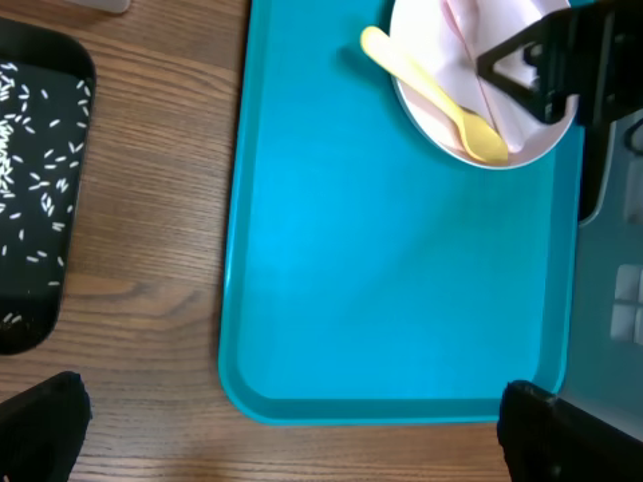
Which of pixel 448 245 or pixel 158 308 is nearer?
pixel 158 308

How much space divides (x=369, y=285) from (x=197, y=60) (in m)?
0.210

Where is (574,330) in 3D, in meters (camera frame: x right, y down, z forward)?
(0.224, 0.079, 0.398)

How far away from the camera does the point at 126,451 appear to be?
28.8cm

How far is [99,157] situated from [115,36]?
8.3 cm

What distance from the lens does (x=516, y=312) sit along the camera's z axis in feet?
1.291

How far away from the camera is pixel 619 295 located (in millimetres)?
367

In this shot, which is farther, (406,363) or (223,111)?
(406,363)

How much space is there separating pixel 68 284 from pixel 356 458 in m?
0.252

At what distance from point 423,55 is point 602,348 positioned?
284mm

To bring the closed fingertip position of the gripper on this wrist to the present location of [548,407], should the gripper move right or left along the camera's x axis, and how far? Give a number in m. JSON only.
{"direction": "right", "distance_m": 0.049}

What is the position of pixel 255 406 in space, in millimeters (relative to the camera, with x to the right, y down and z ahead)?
(-48, 118, 307)

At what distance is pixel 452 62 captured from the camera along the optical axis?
1.201ft

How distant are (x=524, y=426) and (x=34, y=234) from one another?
290 millimetres

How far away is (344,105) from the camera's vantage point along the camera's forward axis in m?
0.339

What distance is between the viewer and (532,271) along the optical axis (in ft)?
1.310

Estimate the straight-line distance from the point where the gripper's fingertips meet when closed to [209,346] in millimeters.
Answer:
228

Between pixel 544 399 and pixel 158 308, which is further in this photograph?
pixel 158 308

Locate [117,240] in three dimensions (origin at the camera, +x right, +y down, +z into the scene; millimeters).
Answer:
(-138, 0, 286)

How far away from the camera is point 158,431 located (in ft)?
0.968

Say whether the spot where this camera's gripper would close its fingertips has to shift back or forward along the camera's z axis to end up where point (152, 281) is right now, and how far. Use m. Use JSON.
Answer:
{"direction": "forward", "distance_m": 0.198}

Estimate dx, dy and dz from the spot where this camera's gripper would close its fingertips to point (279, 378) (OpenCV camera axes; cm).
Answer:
(-2.5, 6.8, 22.7)

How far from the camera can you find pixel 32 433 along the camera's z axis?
7.3cm

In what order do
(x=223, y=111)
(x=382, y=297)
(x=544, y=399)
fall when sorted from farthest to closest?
(x=382, y=297) > (x=223, y=111) > (x=544, y=399)

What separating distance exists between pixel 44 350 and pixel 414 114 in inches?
12.34

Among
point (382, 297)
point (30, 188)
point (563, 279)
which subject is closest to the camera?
point (30, 188)

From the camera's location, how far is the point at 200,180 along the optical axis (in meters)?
0.304
